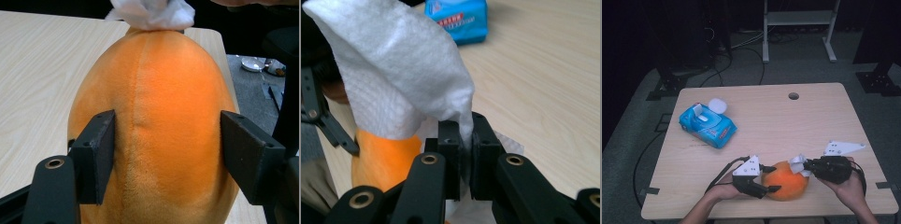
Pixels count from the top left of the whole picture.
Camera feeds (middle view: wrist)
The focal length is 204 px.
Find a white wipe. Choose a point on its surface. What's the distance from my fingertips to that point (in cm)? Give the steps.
Where the fingertips would meet: at (456, 124), depth ≈ 11.2 cm
White wipe: at (396, 70), depth ≈ 7.8 cm
Forward = object depth - fingertip depth = 7.8 - 11.2 = -3.4 cm
Right of the fingertips ≈ -2.5 cm
Down from the fingertips ≈ -2.2 cm
Distance = √(forward² + right² + down²) = √((-3.4)² + (-2.5)² + (-2.2)²) = 4.8 cm
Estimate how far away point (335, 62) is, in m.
0.191
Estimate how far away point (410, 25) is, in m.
0.077
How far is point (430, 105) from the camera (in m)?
0.088
